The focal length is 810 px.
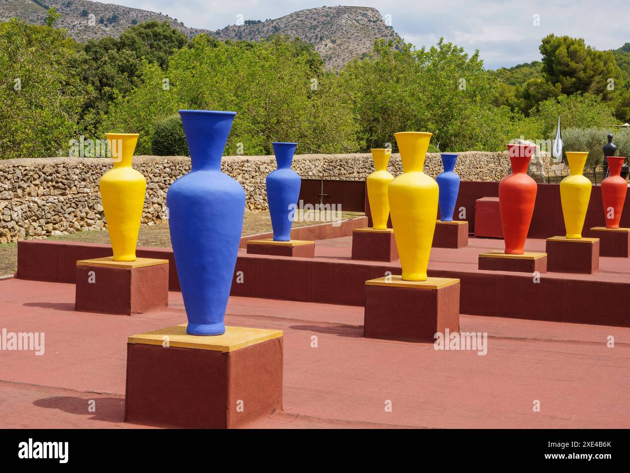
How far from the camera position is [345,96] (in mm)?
32125

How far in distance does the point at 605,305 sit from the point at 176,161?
10971mm

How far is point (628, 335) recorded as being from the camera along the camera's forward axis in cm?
743

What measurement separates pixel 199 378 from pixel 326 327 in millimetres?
3486

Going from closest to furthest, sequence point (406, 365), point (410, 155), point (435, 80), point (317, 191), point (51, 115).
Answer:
point (406, 365), point (410, 155), point (51, 115), point (317, 191), point (435, 80)

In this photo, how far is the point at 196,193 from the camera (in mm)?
4269

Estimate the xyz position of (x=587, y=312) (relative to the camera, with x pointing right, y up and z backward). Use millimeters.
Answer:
(2669, -744, -7977)

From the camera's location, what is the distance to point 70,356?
600 cm

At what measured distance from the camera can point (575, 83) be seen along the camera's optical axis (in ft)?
176

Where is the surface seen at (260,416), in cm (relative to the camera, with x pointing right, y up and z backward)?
(-29, -96, -437)

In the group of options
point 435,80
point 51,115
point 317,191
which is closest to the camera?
point 51,115

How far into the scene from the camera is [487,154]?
31.8 m

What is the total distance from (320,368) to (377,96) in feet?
93.5

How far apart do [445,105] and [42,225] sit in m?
22.6

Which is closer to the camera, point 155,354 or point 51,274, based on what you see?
point 155,354

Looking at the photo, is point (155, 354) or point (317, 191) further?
point (317, 191)

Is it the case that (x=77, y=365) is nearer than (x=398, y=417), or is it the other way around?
(x=398, y=417)

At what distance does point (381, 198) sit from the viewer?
41.8ft

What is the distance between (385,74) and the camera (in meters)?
35.3

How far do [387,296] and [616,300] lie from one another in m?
2.45

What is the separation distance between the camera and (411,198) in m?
6.89

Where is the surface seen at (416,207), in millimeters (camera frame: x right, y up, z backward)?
(859, 249, -6903)
